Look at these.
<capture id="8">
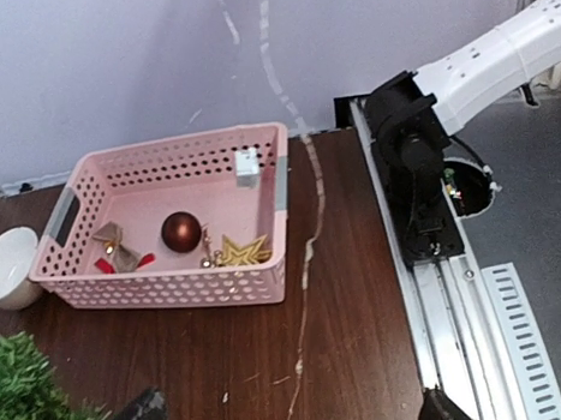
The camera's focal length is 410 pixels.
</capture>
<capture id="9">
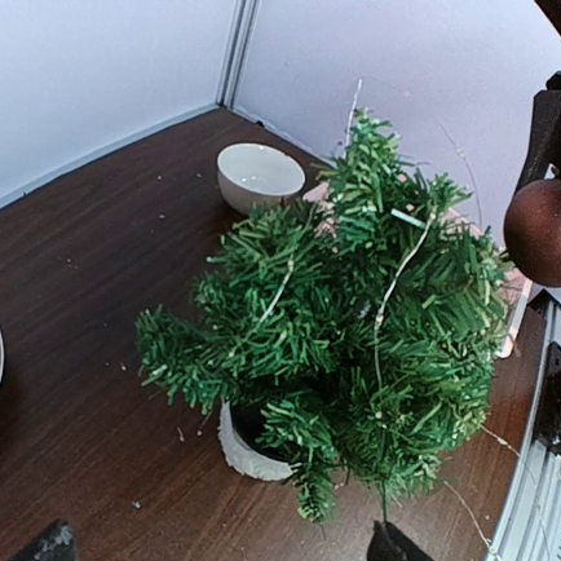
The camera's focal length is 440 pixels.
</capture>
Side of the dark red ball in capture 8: left.
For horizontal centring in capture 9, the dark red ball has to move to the left.
